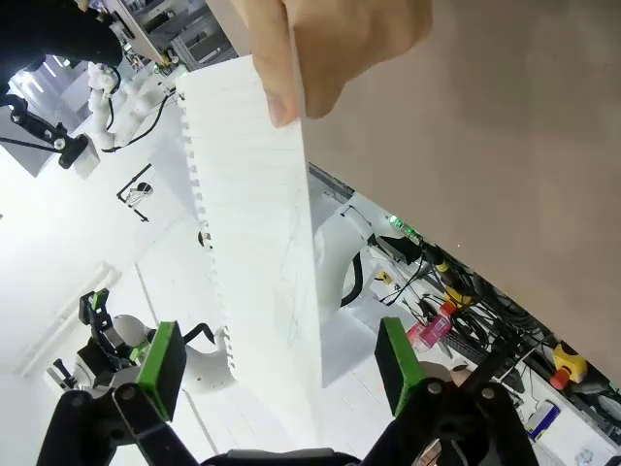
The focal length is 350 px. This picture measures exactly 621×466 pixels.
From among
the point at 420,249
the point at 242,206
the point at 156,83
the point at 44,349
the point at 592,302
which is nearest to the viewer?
the point at 242,206

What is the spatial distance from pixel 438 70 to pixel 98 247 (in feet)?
12.14

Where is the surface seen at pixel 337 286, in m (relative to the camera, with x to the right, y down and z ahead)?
(0.059, 0.104, 0.796)

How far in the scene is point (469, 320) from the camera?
36.97 inches

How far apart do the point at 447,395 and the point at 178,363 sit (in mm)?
101

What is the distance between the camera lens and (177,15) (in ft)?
6.11

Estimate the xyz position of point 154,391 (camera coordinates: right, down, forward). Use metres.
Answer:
(-0.051, 0.049, 0.100)

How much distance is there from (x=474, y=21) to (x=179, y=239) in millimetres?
3336

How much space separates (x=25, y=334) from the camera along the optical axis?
10.664 ft

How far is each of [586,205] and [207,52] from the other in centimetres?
238.2

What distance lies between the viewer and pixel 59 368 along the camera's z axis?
1.342 feet

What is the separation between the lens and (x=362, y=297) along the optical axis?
4.086ft

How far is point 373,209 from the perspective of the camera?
0.79 m

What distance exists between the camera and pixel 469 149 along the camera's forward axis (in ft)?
1.03

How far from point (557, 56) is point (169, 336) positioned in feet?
0.86

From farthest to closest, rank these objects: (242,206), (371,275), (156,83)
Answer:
(156,83), (371,275), (242,206)

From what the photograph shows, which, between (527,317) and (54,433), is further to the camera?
(527,317)

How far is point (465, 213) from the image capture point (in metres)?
0.41

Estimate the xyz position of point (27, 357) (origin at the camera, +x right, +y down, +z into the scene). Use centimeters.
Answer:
(-371.6, 152.5, 334.6)

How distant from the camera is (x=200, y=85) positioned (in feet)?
0.54

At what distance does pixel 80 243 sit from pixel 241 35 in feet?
11.24

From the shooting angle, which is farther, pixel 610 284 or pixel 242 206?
pixel 610 284
